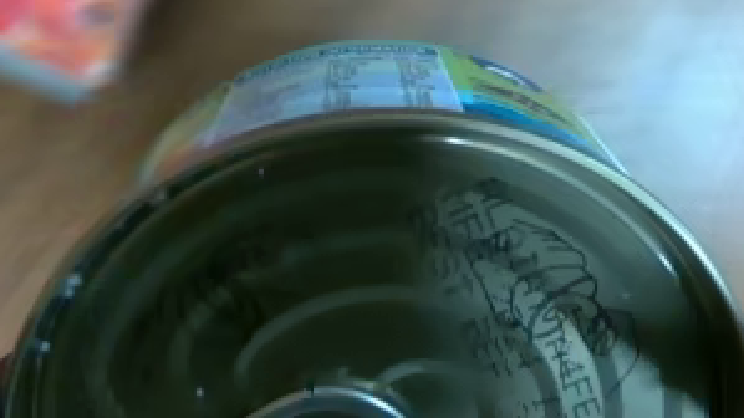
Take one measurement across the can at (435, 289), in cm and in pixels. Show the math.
True size: about 6.1 cm
Edges: (48, 289), (725, 289)
Apparent size = 725 - 48 = 677 px
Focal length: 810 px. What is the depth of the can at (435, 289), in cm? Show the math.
Distance = focal length * true size / apparent size = 810 * 6.1 / 677 = 7.3 cm
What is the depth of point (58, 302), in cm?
7.0
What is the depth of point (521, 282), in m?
0.07
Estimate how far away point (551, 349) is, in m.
0.08
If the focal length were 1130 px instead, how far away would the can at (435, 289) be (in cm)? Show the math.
Distance = focal length * true size / apparent size = 1130 * 6.1 / 677 = 10.2 cm
